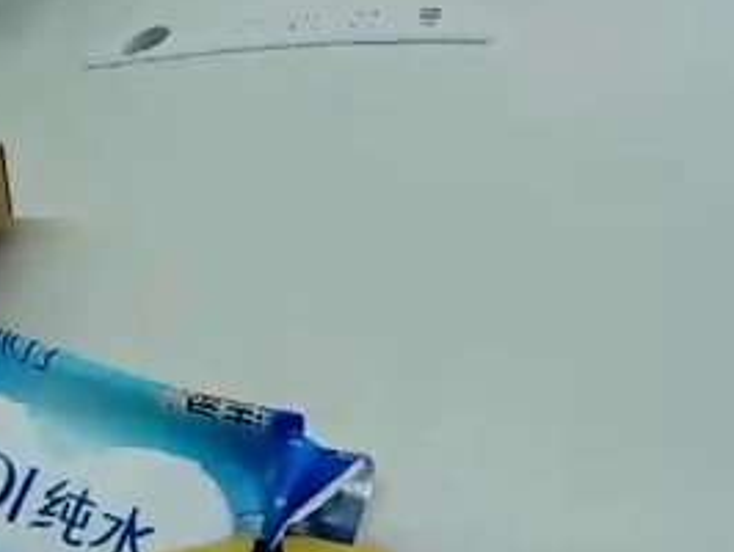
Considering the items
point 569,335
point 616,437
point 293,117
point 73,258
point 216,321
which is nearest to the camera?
point 616,437

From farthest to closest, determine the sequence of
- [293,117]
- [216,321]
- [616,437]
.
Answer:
[293,117] → [216,321] → [616,437]

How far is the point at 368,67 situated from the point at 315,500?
10.10 inches

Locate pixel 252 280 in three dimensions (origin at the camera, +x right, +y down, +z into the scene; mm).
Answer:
(-45, 2, 225)

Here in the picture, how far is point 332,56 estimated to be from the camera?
332 millimetres

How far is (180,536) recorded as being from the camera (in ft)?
0.406

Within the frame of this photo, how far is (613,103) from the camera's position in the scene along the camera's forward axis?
0.888 ft

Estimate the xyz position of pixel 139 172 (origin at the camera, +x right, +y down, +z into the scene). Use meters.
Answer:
(-0.117, -0.055, 0.284)

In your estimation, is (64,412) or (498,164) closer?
(64,412)

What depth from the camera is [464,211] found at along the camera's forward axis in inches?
9.23

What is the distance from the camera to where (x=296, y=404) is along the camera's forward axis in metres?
0.187

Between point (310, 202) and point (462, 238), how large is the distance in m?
0.068

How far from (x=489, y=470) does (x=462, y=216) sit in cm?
10.6

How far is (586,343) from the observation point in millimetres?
188

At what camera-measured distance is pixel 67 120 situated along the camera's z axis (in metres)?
0.338

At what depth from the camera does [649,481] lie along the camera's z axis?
0.508ft

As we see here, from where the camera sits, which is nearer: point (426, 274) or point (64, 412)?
point (64, 412)

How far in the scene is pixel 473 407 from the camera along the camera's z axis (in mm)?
180

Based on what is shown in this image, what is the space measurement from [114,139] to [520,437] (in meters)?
0.271

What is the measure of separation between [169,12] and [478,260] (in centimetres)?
36.1

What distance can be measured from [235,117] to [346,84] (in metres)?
0.063

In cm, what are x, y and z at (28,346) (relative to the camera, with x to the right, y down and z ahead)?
(-10.2, 2.2, 15.5)

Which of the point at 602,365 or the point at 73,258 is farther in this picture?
the point at 73,258
